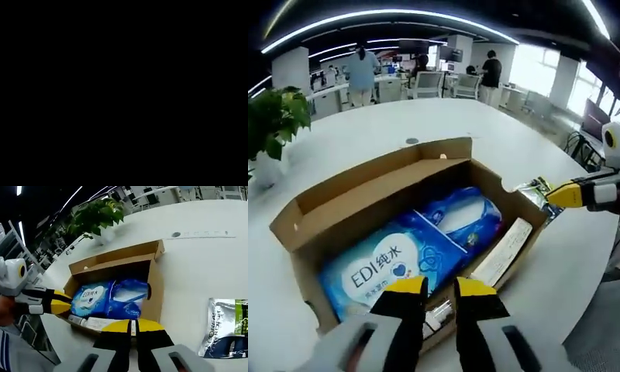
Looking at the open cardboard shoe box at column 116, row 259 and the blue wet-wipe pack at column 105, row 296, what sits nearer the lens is the blue wet-wipe pack.
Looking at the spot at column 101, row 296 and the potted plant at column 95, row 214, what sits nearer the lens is the spot at column 101, row 296.
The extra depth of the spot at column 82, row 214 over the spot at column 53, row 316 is 0.079 m.
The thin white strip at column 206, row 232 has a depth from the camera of 0.302 m.
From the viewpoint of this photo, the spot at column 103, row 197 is 4.659 m away.
